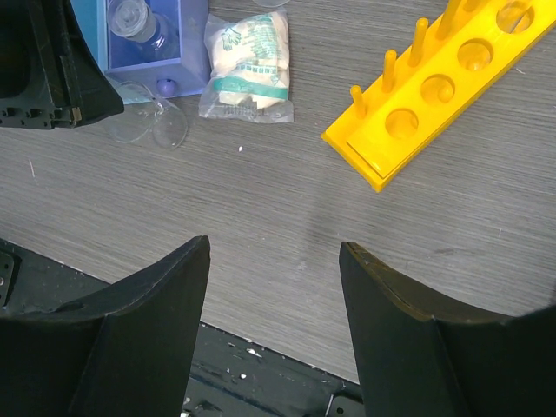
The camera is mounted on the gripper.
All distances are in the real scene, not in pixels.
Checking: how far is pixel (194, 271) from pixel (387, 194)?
241 millimeters
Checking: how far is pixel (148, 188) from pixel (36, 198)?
164 millimeters
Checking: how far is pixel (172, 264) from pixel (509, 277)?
305 millimeters
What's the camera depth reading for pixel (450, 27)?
280 millimeters
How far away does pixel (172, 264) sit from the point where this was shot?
109 millimeters
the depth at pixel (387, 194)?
322 millimeters
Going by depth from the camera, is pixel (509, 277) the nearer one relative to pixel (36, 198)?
Yes
